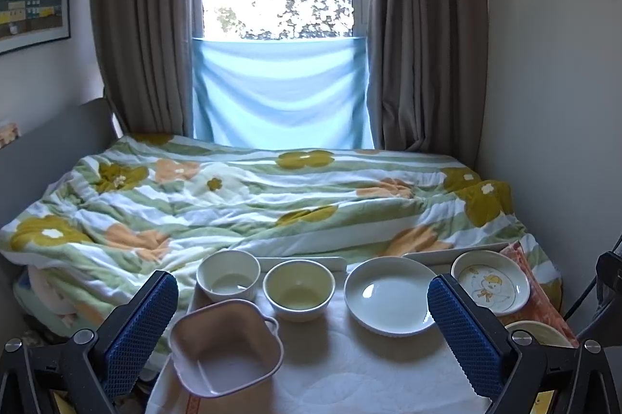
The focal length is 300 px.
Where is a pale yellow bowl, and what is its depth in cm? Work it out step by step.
Position in the image: (298, 290)
Edges: (268, 271), (324, 305)
Span in pixels = √((324 - 268)² + (305 - 271)²) = 66 px
Actual span ≈ 11.1 cm
Distance from the camera = focal length × actual span / span in pixels = 300 × 11.1 / 66 = 50.5 cm
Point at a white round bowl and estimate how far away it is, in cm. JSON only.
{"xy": [228, 274], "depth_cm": 53.0}
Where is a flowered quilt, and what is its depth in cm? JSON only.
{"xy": [256, 204], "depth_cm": 109.0}
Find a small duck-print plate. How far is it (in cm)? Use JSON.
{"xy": [491, 283], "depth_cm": 48.9}
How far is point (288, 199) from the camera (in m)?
1.116
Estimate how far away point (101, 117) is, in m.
1.342
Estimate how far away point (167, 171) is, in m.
1.264
